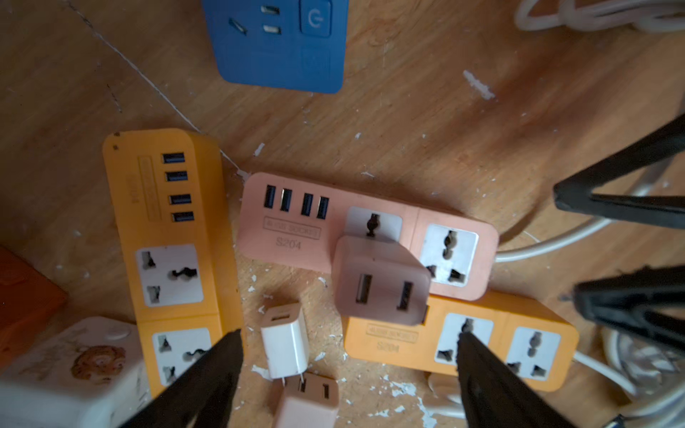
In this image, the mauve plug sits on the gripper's right.
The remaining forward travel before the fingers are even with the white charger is 4.0 centimetres.
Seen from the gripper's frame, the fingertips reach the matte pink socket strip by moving 2.9 centimetres to the left, 1.7 centimetres up and 5.9 centimetres forward.
